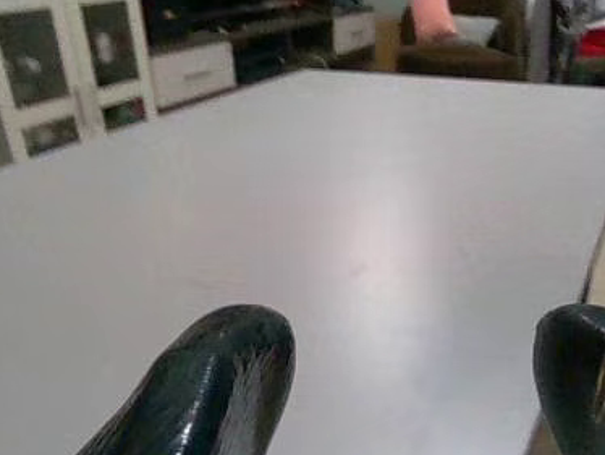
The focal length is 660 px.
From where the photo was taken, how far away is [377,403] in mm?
377

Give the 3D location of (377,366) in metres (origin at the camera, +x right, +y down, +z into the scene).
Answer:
(0.048, 0.089, 0.410)

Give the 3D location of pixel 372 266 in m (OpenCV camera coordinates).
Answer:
(0.058, 0.032, 0.534)

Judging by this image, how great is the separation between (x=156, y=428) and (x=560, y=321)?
2.49 inches

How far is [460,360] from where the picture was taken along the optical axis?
0.41 m

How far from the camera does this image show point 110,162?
85.6cm

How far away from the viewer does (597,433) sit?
0.243 ft

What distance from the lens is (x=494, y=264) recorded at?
531 mm

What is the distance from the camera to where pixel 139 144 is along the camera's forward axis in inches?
35.16

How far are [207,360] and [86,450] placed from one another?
1.6cm

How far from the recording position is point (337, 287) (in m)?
0.51

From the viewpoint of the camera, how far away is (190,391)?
0.231 ft

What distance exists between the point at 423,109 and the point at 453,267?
500 millimetres

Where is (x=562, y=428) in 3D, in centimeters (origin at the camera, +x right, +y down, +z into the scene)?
(3.5, 2.7, 8.4)

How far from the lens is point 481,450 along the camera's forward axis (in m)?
0.34
